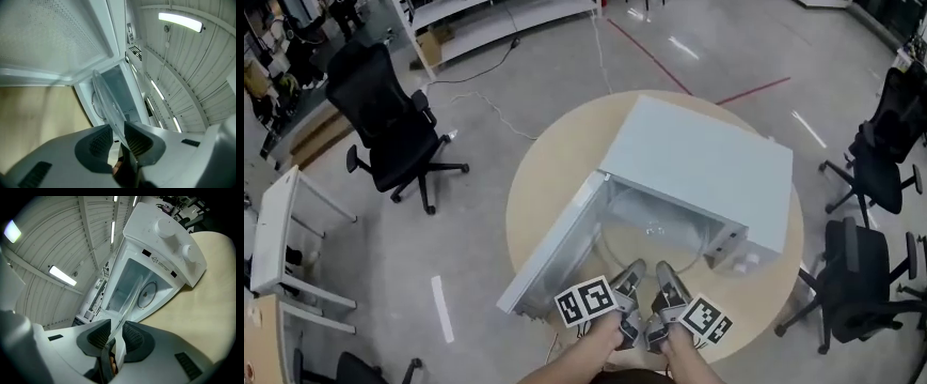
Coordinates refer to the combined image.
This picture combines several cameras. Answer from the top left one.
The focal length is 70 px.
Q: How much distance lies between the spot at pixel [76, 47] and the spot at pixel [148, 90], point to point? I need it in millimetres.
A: 4677mm
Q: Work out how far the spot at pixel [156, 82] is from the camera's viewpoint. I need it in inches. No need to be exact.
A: 146in
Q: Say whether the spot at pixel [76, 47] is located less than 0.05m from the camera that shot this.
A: No
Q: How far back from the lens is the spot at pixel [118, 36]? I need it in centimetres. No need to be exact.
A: 11cm
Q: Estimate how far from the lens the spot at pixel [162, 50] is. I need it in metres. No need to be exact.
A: 1.99m
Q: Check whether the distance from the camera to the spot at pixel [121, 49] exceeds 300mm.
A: No
